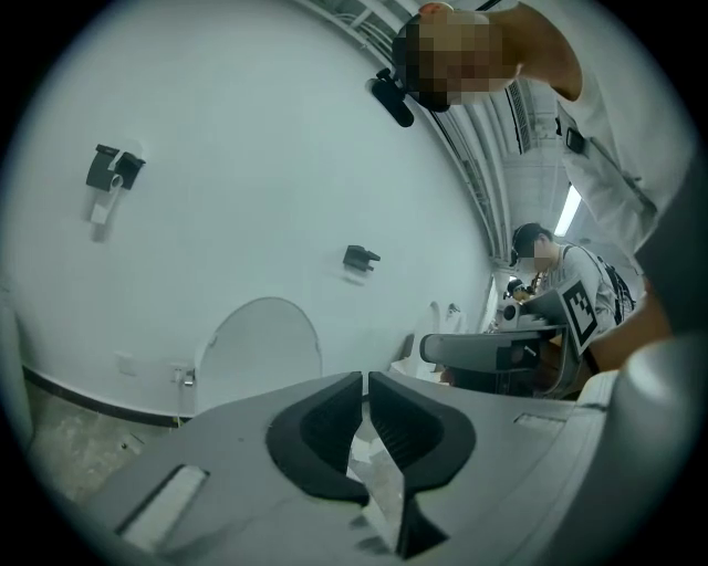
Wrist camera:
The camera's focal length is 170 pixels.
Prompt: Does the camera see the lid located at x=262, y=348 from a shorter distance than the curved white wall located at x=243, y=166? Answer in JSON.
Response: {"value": true}

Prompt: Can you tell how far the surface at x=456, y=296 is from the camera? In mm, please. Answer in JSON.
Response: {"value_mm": 2056}

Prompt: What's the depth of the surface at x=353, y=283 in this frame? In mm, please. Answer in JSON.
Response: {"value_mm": 915}

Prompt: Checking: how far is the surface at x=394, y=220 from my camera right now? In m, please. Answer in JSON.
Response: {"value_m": 1.030}

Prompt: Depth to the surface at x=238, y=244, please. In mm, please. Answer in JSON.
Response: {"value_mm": 536}

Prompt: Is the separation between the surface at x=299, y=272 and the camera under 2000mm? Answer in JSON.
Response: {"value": true}

